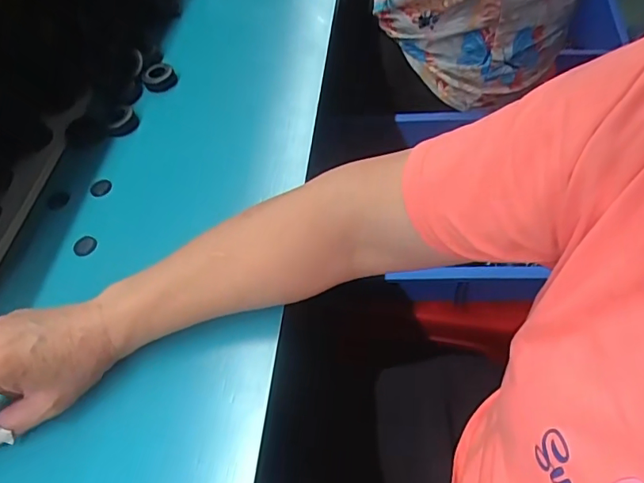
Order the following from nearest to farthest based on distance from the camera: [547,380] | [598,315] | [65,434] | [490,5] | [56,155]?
[598,315]
[547,380]
[65,434]
[56,155]
[490,5]

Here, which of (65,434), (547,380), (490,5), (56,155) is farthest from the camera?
(490,5)

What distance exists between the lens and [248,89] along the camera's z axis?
572mm

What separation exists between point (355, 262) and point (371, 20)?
0.81 m

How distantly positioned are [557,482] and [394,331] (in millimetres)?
476

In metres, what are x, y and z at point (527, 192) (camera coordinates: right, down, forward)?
(0.115, -0.028, 0.268)

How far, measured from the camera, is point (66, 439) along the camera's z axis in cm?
36.7

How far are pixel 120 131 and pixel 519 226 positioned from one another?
1.679 feet

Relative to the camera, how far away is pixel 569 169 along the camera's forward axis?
9.52 inches

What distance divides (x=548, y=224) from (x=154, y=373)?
0.30 meters

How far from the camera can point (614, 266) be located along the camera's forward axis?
0.746ft

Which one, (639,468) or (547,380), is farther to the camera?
(547,380)

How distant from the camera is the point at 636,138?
8.45 inches

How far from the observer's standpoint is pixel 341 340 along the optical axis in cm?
72.2

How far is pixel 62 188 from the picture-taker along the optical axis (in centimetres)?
57.4

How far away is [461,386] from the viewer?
1.613ft

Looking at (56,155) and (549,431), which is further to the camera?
(56,155)

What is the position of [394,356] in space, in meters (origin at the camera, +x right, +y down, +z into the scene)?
(0.111, 0.174, 0.739)

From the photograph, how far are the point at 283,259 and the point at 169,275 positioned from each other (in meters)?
0.09

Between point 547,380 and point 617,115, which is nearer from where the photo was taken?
point 617,115

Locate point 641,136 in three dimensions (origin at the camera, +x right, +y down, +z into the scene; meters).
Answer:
(0.143, -0.047, 0.212)

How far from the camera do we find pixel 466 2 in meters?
0.73

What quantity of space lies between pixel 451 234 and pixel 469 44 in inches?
23.27
